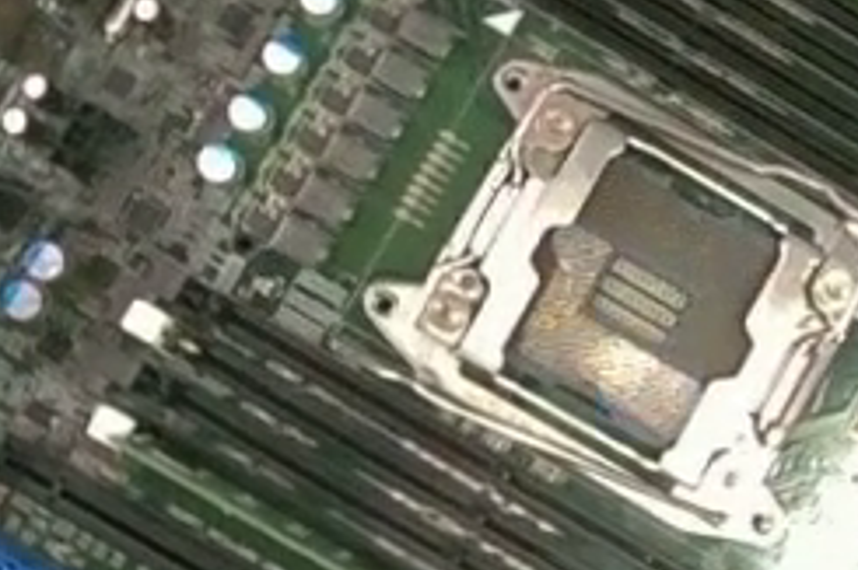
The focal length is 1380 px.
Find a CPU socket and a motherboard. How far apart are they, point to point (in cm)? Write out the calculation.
CPU socket: pixel (642, 298), depth ≈ 30.0 cm
Motherboard: pixel (495, 298), depth ≈ 29.3 cm
Gap in the image plane ≈ 3.2 cm
Depth gap = 30.0 - 29.3 = 0.7 cm
Total distance = √(gap in the image plane² + depth gap²) = √(3.2² + 0.7²) = 3.3 cm
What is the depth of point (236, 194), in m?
0.298
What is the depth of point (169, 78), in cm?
29.9
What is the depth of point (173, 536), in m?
0.284
